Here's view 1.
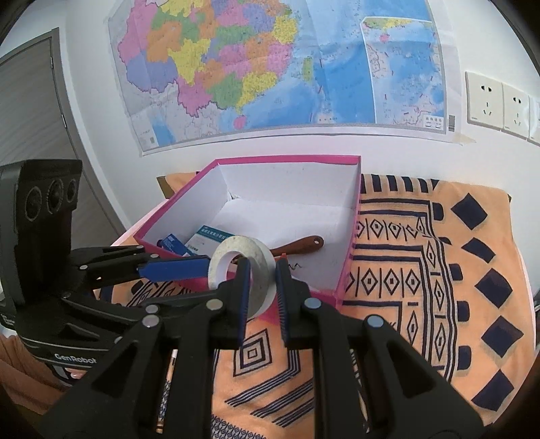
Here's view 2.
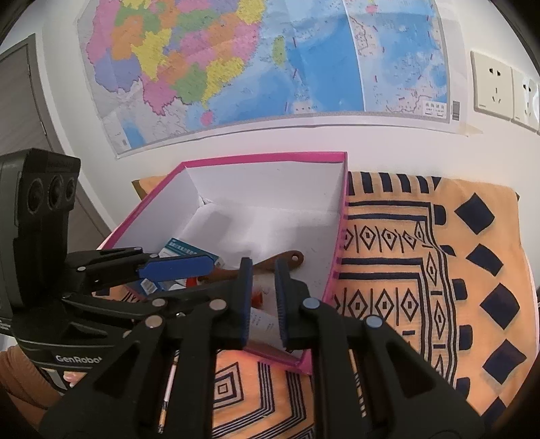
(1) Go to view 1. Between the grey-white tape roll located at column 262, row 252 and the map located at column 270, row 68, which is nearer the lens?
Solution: The grey-white tape roll.
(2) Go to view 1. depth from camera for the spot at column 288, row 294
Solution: 84 mm.
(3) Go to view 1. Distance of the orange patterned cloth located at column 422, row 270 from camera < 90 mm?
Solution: No.
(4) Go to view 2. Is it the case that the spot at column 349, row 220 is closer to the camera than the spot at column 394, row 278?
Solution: No.
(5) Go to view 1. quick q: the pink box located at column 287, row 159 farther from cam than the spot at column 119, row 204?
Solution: No.
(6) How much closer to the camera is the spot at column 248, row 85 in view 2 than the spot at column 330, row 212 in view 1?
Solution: 80 mm.
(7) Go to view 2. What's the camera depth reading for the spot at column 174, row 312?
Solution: 88 mm.
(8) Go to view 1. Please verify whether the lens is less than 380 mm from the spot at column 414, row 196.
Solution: Yes.
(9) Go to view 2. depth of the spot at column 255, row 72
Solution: 260 mm.
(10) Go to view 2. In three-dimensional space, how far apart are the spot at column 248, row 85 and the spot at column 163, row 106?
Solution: 217 mm.
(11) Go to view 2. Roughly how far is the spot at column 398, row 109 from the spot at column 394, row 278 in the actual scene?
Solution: 216 mm.
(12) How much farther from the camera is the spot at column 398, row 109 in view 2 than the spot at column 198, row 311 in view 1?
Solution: 135 mm.
